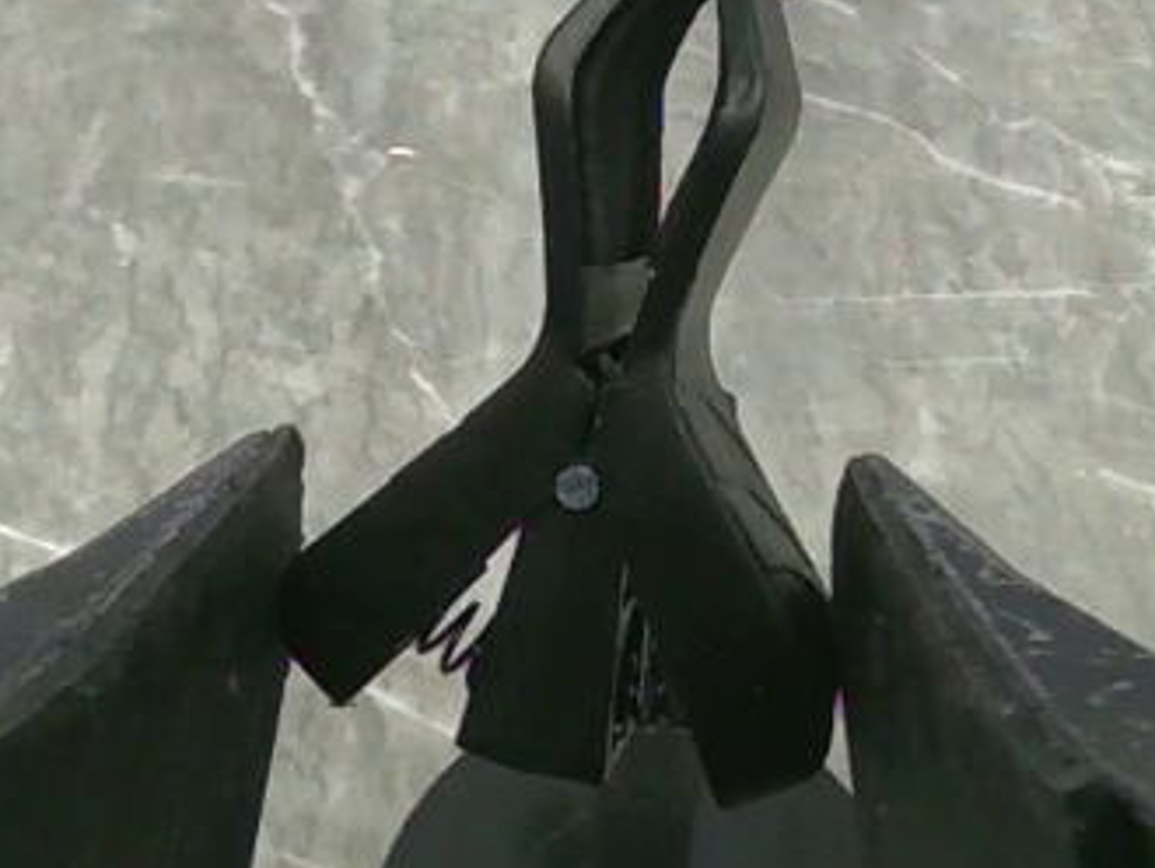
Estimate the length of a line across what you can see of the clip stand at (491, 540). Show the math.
True size: about 4.3 cm
Endpoints: (302, 558), (779, 513)
Apparent size = sqrt((779 - 302)^2 + (558 - 513)^2) = 479 px
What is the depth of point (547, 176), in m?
0.124
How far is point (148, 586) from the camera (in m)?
0.103
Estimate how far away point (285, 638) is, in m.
0.137
